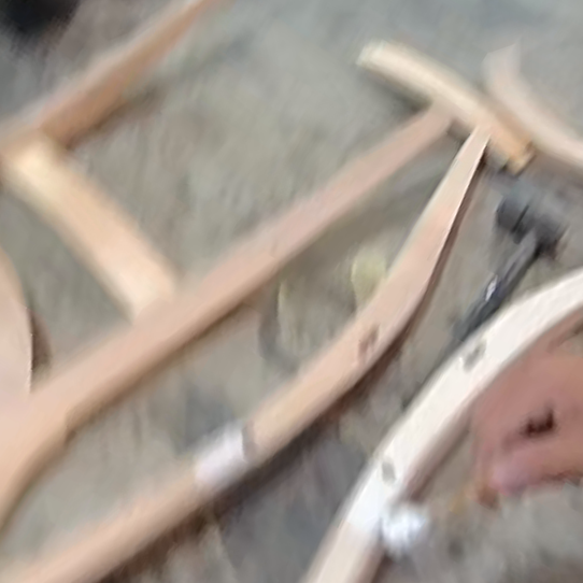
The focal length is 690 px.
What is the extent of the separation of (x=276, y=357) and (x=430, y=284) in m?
0.200

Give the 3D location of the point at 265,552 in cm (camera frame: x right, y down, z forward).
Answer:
(-2.4, 22.9, 65.6)

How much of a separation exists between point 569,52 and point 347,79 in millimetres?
403

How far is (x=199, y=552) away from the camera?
2.079ft

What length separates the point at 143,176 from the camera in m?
0.875

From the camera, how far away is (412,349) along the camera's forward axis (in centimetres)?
75.6

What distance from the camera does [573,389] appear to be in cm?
35.7

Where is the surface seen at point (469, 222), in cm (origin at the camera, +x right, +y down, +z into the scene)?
(23.6, -9.7, 92.4)

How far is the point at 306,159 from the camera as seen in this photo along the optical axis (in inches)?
36.43

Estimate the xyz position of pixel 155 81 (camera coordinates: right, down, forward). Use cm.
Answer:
(-20.0, -31.1, 98.3)

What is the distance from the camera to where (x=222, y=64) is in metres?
1.022

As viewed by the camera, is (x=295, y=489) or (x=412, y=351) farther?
(x=412, y=351)

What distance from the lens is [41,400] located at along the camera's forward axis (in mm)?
666

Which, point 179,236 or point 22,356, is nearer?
point 22,356

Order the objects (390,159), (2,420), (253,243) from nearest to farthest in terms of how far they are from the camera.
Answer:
(2,420) → (253,243) → (390,159)

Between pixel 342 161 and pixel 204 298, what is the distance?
301mm

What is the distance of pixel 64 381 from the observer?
2.234 feet

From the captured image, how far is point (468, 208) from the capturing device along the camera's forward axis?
3.039 feet

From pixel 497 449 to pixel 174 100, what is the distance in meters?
0.767

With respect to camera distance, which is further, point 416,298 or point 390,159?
point 390,159

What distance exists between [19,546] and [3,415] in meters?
0.112

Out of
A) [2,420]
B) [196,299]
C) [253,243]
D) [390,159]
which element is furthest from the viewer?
[390,159]

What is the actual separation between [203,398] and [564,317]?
1.297ft
